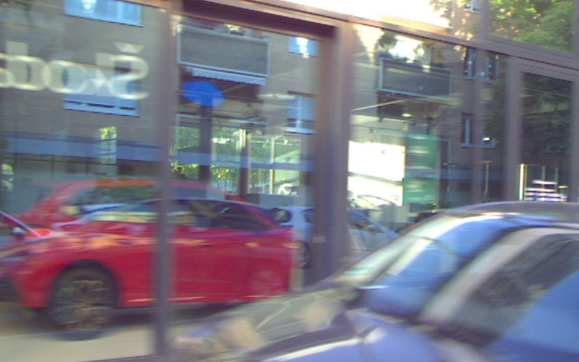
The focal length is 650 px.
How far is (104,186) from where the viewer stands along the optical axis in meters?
20.2

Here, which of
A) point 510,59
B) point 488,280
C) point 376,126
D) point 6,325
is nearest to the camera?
point 488,280

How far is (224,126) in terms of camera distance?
22263 mm

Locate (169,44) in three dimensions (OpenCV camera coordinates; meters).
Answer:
(-0.96, -1.05, 5.27)

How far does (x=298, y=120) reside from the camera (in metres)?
24.7

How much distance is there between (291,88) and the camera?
24.6 meters

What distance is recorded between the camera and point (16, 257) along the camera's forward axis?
6.72 metres

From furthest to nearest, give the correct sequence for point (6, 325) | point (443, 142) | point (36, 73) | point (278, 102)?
1. point (443, 142)
2. point (278, 102)
3. point (36, 73)
4. point (6, 325)

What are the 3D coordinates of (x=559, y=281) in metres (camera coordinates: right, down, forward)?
(1.45, 0.52, 3.55)

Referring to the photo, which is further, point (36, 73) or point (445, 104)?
point (445, 104)

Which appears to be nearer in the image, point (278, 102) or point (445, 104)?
point (278, 102)

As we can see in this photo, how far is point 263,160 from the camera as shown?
2277 cm

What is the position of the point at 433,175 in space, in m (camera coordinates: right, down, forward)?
(5.99, -0.21, 27.62)

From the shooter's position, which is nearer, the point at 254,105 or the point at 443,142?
the point at 254,105

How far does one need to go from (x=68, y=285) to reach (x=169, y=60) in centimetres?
295

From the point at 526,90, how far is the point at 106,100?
539 inches

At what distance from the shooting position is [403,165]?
2571cm

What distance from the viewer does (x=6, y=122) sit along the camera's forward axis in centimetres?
1868

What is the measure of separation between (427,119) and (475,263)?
25.6 m

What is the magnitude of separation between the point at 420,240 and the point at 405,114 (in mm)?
25372

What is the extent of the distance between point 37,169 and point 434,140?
51.4ft

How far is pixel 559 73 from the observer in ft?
26.3

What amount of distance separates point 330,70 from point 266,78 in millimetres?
17670
